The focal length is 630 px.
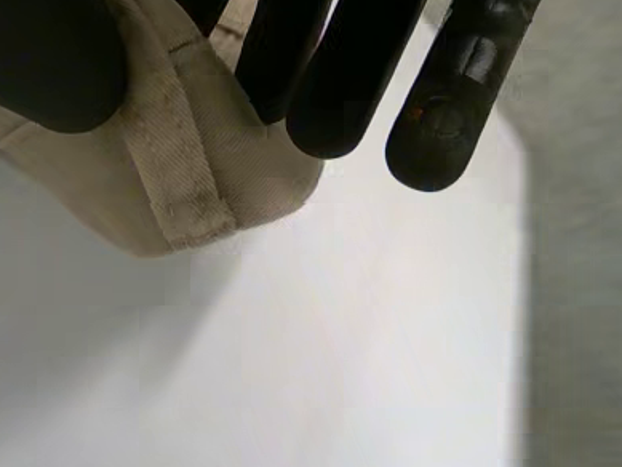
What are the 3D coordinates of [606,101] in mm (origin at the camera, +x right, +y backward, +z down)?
(288, -641, -130)

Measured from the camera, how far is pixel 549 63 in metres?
0.635

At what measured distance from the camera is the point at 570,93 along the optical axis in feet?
2.121

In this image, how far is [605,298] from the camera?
765 mm

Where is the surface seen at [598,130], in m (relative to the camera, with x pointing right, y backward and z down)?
(0.287, -0.660, -0.105)

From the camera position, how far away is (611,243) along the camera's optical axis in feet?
2.385

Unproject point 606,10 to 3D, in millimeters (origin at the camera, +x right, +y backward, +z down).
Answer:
(271, -594, -206)

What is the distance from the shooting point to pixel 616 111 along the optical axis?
0.644 meters

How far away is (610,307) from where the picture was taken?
77.5cm

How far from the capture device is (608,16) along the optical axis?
0.596 metres

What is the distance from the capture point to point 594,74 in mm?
630

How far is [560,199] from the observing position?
71.4 centimetres
